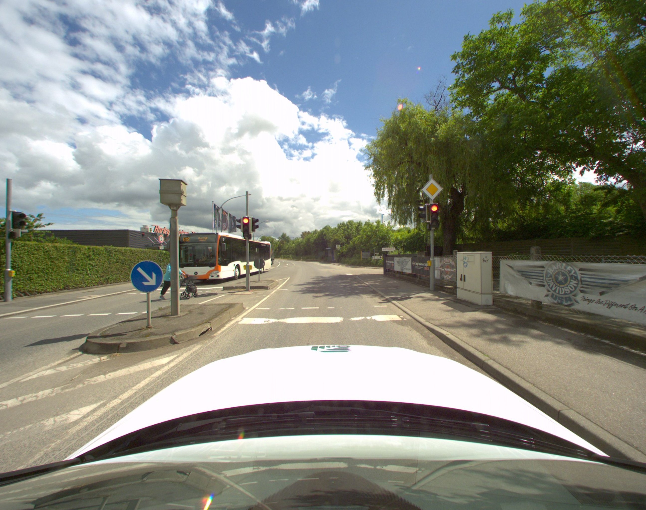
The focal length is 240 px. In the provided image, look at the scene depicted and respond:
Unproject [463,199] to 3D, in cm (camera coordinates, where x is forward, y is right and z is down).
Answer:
(1819, 1021, -404)

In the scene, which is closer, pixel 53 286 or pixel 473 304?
pixel 473 304

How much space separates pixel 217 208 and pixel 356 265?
20013mm

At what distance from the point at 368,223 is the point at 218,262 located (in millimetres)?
25887

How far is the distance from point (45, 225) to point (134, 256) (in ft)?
36.9

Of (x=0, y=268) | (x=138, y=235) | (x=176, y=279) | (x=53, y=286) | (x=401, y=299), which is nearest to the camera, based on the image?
(x=176, y=279)

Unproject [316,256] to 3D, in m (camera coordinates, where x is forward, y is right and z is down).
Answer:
(67.96, -3.02, 0.92)

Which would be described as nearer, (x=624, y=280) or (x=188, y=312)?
(x=624, y=280)

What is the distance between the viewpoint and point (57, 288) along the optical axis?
10195mm

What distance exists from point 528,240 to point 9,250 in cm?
2510

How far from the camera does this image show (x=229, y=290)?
1049 centimetres

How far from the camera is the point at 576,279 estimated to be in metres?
4.16

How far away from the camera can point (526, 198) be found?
1840cm

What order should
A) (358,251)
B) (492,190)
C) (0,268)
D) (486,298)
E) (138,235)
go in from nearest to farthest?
(486,298) → (0,268) → (492,190) → (138,235) → (358,251)

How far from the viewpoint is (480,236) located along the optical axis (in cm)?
2050

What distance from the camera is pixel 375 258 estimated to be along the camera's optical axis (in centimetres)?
3427

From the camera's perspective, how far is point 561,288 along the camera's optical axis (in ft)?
14.5

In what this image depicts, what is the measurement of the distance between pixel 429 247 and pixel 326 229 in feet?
144

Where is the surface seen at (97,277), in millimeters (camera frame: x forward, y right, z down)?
(12124, -11536, 1174)

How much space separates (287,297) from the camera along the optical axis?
8736 millimetres

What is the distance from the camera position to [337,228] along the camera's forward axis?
184 ft

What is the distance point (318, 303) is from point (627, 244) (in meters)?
15.0

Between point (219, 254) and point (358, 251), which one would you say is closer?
point (219, 254)
